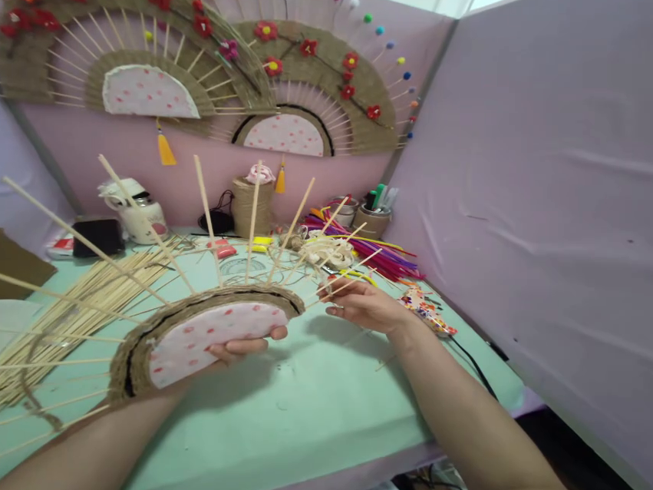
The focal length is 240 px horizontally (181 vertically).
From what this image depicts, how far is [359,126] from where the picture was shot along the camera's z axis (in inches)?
21.12

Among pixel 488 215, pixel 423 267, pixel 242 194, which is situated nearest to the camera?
pixel 488 215

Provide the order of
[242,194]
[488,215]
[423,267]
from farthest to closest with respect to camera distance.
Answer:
[423,267] → [242,194] → [488,215]

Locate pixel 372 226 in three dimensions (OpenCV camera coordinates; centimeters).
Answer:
(12.3, -6.7, 68.1)

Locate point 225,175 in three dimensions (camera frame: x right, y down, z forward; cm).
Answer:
(-22.6, -20.6, 51.6)

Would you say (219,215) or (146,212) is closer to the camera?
(146,212)

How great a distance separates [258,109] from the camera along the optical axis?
1.447 ft

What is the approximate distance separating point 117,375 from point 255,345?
0.392 ft

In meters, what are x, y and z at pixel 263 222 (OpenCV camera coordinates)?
(-0.173, -0.082, 0.642)

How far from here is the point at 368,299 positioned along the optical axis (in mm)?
347

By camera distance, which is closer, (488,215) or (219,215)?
(488,215)

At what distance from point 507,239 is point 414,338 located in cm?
26.1

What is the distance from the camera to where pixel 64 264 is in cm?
42.9

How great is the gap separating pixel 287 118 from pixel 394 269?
48.3 cm

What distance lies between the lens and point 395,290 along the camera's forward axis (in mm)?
545

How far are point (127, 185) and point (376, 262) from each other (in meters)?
0.575

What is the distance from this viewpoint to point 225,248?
0.558 m

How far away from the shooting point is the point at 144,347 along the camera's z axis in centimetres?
19.1

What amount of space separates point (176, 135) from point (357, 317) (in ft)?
1.860

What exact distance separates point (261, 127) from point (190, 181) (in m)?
0.221

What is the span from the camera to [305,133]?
50.8cm

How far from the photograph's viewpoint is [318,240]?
0.577 meters

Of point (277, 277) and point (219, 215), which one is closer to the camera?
point (277, 277)
